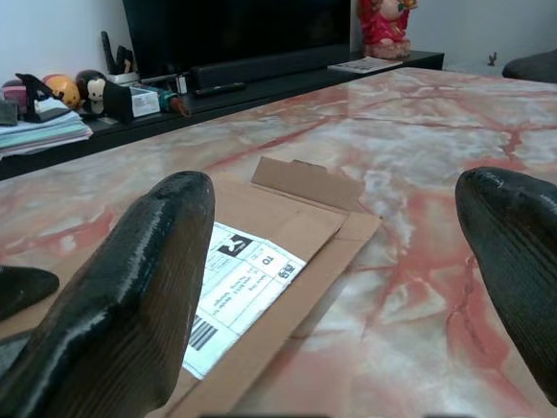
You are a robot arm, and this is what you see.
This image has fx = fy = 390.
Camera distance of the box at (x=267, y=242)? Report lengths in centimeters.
Approximately 27.2 centimeters.
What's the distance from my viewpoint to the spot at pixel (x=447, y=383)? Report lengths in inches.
Approximately 6.9 inches.
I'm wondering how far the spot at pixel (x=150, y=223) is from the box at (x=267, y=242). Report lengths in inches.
Approximately 8.1 inches.
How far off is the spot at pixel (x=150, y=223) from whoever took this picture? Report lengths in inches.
Approximately 2.7 inches.
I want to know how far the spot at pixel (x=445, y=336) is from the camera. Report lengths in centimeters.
Approximately 19.7 centimeters.
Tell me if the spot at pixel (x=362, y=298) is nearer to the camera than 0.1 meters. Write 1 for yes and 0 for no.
0
